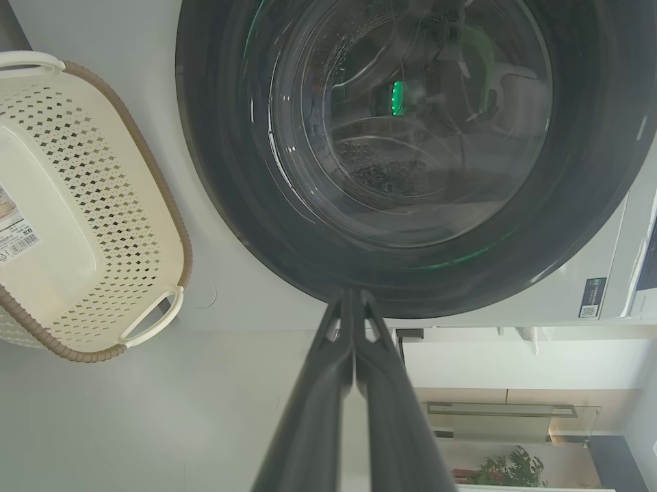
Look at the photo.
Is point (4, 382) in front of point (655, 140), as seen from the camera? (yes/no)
No
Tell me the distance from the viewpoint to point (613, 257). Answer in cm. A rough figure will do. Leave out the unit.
40
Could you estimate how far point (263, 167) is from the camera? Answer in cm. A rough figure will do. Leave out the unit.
41
